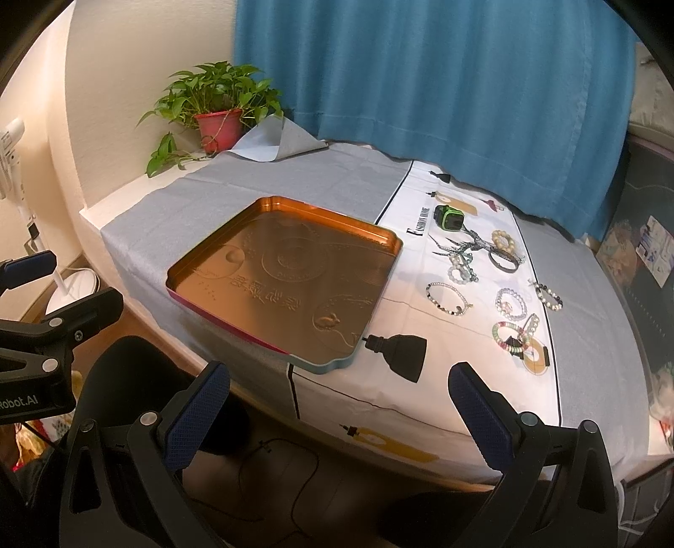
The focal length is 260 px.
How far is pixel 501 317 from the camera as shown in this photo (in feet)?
0.981

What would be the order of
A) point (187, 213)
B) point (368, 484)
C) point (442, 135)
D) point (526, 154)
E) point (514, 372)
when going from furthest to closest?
point (442, 135), point (368, 484), point (526, 154), point (187, 213), point (514, 372)

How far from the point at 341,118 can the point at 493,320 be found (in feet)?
2.268

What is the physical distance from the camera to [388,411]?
0.739 ft

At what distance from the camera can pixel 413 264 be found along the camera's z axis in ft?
1.171

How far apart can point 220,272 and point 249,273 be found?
39 mm

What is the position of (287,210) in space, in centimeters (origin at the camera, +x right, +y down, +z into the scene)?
(-8.6, -12.8, 42.9)

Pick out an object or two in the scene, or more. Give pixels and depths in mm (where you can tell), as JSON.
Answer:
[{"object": "white printed cloth", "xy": [421, 401], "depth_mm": 216}, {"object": "empty orange metal tray", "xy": [211, 253], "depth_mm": 334}, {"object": "dark bangle", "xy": [504, 261]}]

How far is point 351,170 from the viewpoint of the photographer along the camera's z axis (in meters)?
0.603

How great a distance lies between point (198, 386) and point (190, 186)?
1.857ft

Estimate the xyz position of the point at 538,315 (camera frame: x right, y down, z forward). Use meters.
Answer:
(0.308, 0.045, 0.309)

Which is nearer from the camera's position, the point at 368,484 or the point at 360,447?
the point at 360,447

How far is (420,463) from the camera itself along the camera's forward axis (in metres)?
0.279

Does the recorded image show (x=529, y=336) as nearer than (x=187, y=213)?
Yes

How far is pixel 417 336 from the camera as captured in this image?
0.268 m

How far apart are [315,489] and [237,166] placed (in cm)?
85.9

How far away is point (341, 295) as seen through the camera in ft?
0.983

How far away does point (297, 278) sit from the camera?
1.032 feet
